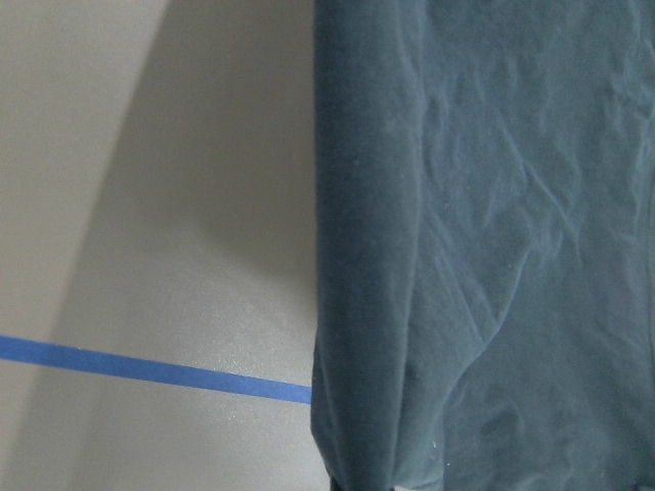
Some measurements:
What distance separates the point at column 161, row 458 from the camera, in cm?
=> 24.2 cm
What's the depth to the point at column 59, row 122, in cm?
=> 18.6 cm
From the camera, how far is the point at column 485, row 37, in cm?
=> 25.1 cm
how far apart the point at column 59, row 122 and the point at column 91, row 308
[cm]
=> 7.9 cm
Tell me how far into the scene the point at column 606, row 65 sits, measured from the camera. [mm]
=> 295 mm
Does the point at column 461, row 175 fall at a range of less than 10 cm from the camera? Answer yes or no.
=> No
